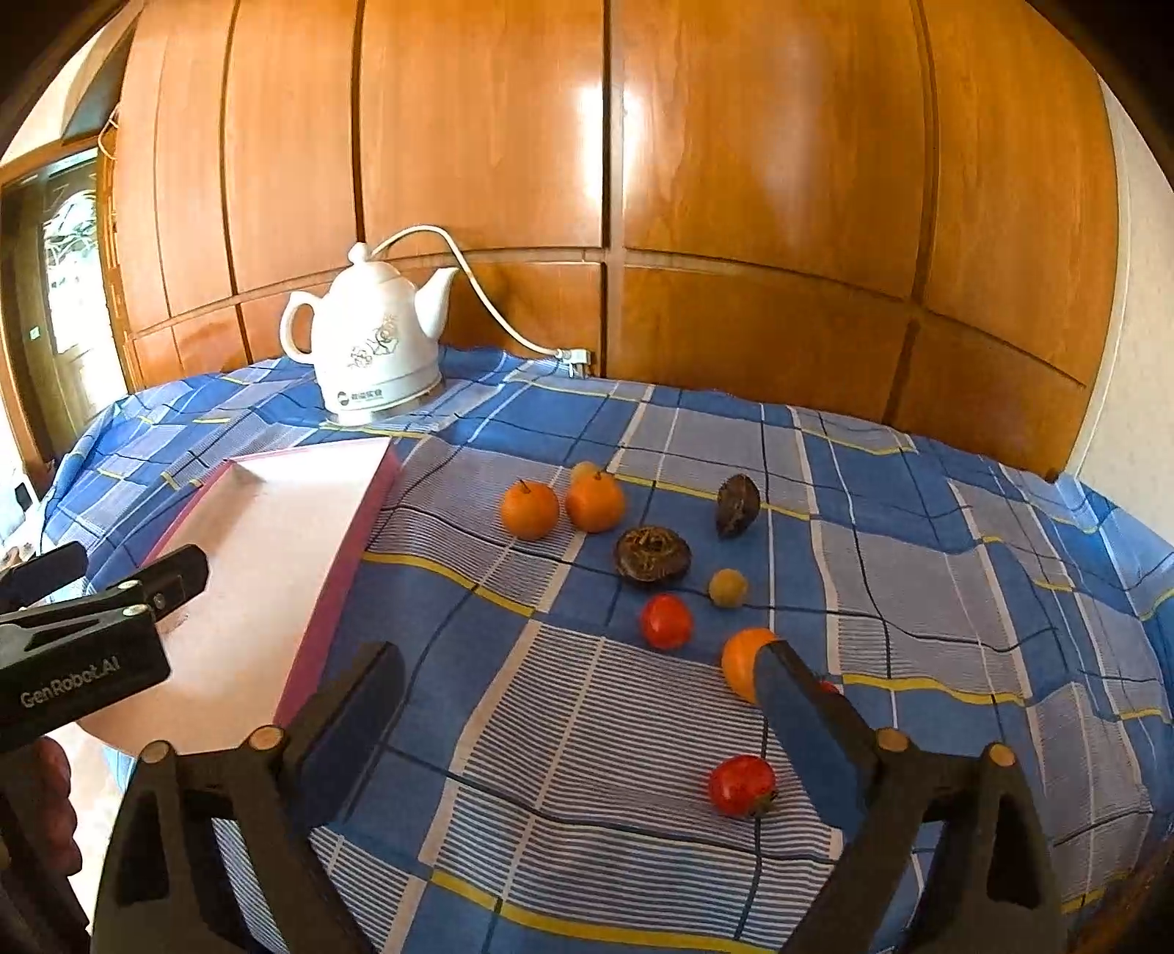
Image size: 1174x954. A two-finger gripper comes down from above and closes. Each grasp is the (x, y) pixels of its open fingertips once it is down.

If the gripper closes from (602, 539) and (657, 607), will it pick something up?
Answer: No

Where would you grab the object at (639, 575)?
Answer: [[597, 555], [706, 572]]

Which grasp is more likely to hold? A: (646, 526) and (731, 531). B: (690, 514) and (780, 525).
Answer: B

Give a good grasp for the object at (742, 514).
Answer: [[699, 506], [769, 525]]

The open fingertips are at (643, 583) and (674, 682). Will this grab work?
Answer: No

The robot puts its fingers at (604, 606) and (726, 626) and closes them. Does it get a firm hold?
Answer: Yes

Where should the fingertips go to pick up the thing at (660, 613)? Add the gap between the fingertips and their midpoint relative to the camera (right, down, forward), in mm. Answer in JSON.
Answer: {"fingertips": [[621, 617], [710, 638]], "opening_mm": 50, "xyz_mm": [47, 62, 234]}

